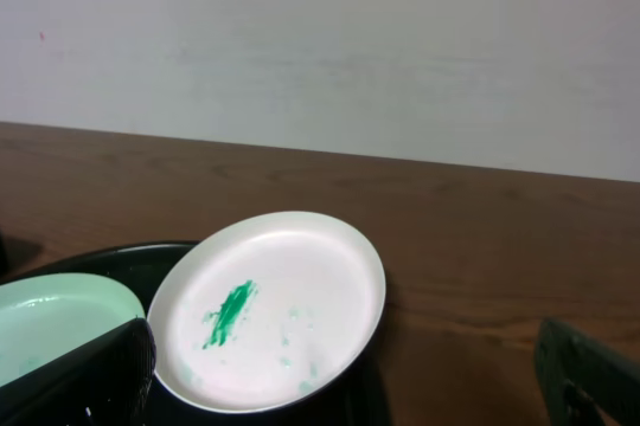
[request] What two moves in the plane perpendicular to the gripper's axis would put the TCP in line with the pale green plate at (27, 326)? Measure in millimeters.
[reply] 252 millimeters left, 141 millimeters down
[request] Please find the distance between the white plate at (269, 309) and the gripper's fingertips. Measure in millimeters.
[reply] 216 millimeters
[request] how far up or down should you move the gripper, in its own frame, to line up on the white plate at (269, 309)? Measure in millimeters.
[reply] 123 millimeters down
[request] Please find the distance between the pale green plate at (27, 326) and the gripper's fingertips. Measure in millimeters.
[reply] 334 millimeters
